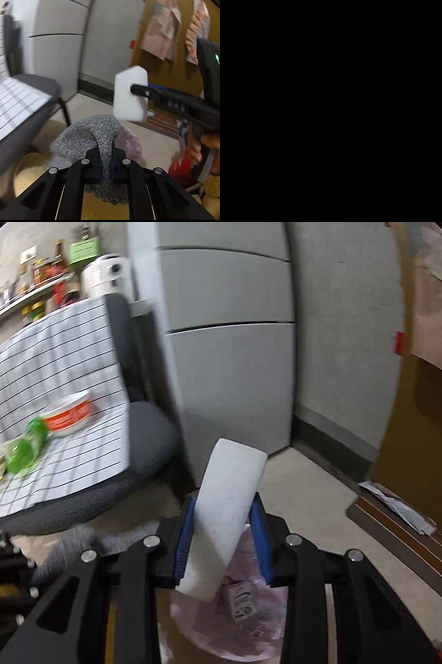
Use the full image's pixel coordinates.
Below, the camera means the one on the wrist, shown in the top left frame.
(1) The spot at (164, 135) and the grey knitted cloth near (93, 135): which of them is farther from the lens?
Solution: the spot at (164, 135)
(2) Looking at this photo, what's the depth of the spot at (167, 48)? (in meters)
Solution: 0.540 meters
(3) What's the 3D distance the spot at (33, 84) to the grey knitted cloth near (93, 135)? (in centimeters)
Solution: 25.9 centimeters
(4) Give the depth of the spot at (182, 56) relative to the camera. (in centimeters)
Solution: 58.9 centimeters
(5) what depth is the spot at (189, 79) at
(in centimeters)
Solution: 66.5 centimeters
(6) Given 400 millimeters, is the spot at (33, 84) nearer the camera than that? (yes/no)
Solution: yes
